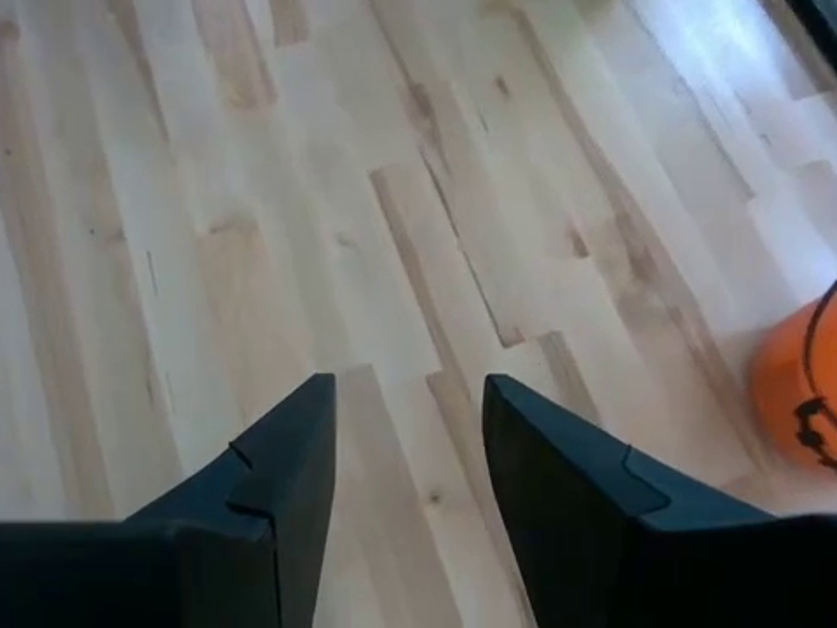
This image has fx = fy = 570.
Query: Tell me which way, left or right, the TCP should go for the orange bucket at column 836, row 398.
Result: right
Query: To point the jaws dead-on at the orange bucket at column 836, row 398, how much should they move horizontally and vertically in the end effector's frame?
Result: right: 22.7 cm / down: 8.7 cm
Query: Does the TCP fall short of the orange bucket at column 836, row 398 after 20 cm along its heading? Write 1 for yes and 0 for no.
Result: 0
